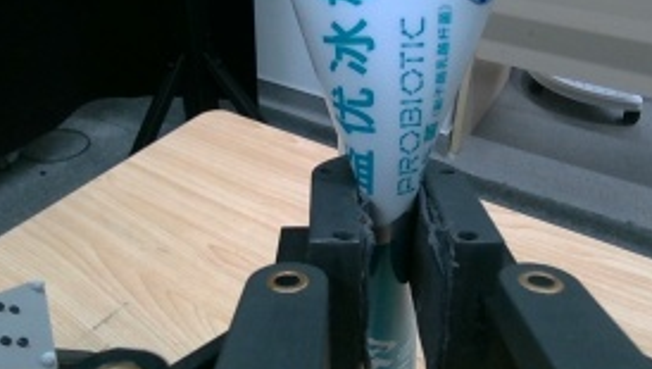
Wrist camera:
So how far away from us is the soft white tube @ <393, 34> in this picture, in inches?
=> 2.7 inches.
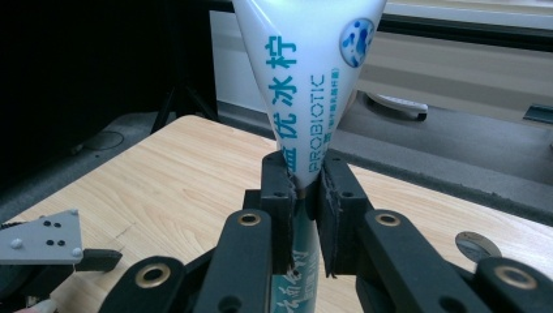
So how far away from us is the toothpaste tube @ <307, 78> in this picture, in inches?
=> 2.7 inches.
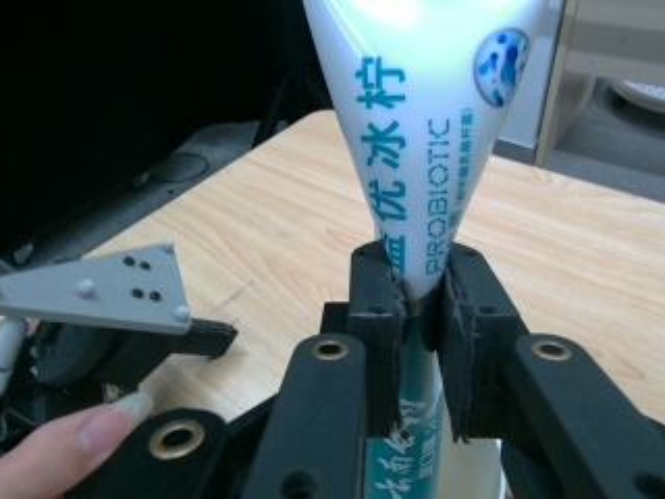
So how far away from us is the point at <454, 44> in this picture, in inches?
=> 2.4 inches.
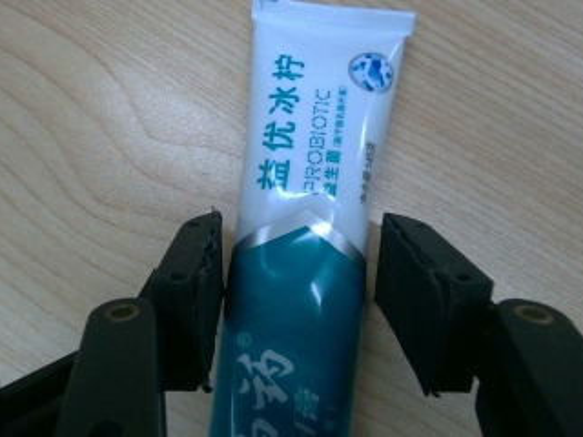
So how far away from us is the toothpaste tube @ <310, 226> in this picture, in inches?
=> 3.8 inches.
